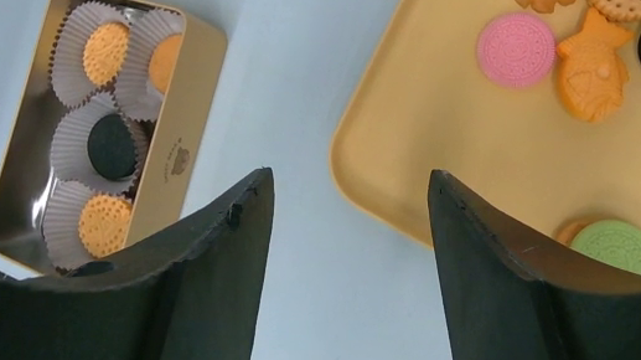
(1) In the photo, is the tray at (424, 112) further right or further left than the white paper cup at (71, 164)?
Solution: right
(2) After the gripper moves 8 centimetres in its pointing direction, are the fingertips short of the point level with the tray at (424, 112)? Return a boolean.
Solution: true
